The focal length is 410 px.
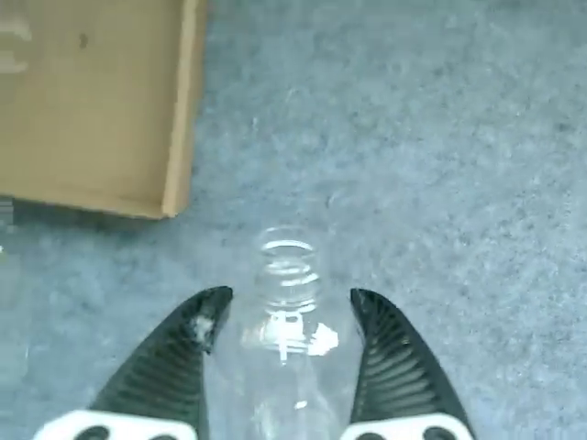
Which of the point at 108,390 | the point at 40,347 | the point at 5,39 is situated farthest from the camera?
the point at 40,347

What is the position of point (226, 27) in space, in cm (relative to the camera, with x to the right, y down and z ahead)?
(-4.5, -11.2, 24.1)

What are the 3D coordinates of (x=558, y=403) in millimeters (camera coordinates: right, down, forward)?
(172, 124, 280)

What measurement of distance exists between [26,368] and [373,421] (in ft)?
0.874

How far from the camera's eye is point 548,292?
10.61 inches

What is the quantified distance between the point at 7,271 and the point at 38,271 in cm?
1.9

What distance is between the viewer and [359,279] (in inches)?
10.34

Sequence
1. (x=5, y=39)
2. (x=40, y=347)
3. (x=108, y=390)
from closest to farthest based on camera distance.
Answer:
(x=108, y=390), (x=5, y=39), (x=40, y=347)

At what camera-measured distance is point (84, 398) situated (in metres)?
0.264

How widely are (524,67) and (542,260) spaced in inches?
4.78

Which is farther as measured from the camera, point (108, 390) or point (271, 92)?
point (271, 92)

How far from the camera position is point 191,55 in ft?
0.668

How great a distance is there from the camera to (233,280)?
0.850 feet

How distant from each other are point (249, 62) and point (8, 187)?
0.144 m

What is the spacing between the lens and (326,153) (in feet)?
0.827

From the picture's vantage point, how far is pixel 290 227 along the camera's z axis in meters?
0.256

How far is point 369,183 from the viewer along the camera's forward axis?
25.5cm

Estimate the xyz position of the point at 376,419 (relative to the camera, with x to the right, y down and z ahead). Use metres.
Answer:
(0.014, 0.038, 0.079)

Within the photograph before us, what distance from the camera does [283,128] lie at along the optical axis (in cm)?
24.9

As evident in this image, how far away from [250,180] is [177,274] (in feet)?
0.244

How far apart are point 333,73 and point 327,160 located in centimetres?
5.1

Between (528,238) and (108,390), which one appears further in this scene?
(528,238)
